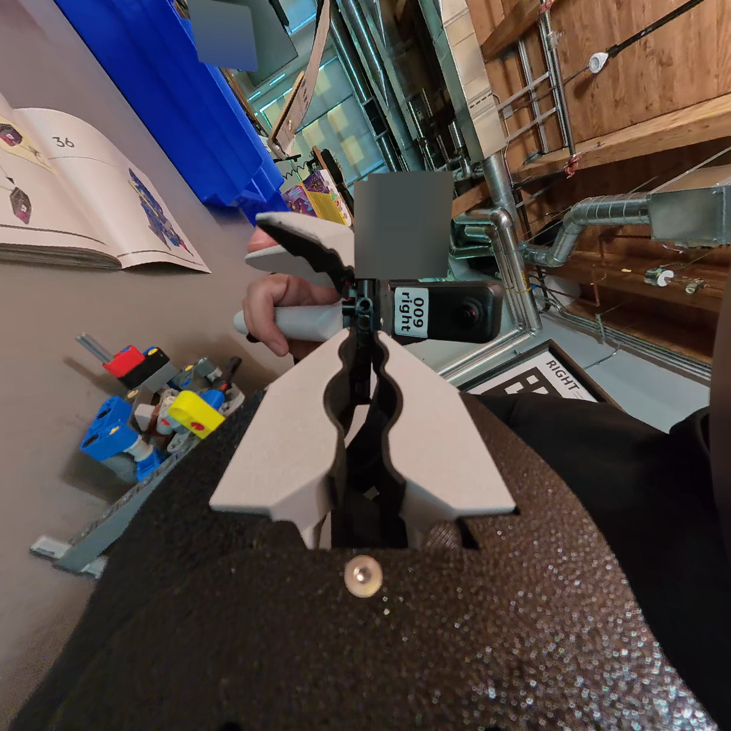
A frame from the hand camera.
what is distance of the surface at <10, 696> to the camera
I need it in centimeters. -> Around 8.2 centimeters.
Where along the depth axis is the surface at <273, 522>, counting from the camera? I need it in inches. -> Around 2.4 inches.
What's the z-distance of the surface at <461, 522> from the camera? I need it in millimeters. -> Around 62 millimeters.
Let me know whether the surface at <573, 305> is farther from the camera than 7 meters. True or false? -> False.
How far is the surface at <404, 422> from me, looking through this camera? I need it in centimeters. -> Around 8.5 centimeters.
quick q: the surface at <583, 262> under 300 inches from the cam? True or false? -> True.
